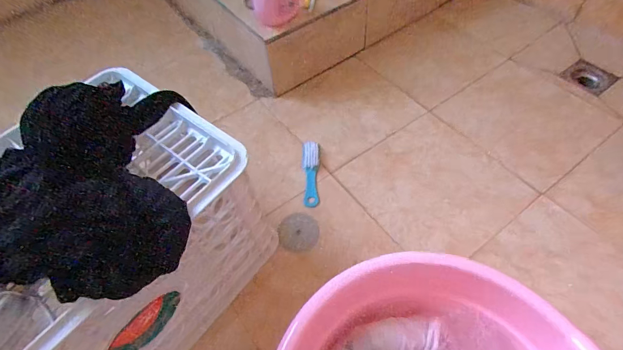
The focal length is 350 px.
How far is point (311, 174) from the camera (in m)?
0.707
